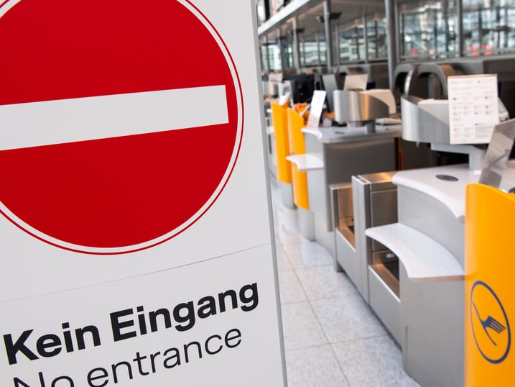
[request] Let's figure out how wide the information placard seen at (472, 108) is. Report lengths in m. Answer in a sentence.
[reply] The breadth of the information placard seen at (472, 108) is about 0.219 m.
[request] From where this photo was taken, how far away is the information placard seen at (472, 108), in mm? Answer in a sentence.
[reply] Seen from the camera, the information placard seen at (472, 108) lies at a depth of 3367 mm.
